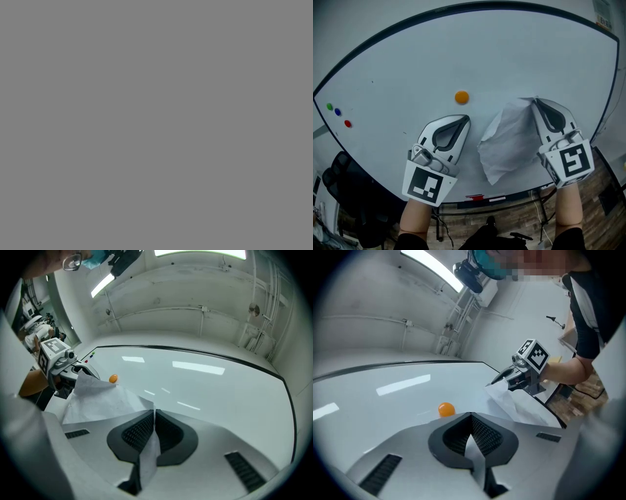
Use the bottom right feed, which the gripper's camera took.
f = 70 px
Question: depth of the magnet @ x=446, y=409
(a) 11.4 centimeters (b) 17.8 centimeters
Answer: a

Question: depth of the surface at x=434, y=318
(a) 91.2 centimeters (b) 132.1 centimeters
Answer: b

Question: depth of the surface at x=512, y=320
(a) 272.8 centimeters (b) 161.8 centimeters
Answer: b

Question: depth of the surface at x=474, y=372
(a) 18.3 centimeters (b) 35.2 centimeters
Answer: b

Question: depth of the surface at x=439, y=400
(a) 3.8 centimeters (b) 5.8 centimeters (c) 8.9 centimeters (d) 13.5 centimeters
Answer: d

Question: depth of the surface at x=442, y=340
(a) 165.4 centimeters (b) 81.8 centimeters (c) 334.6 centimeters
Answer: a

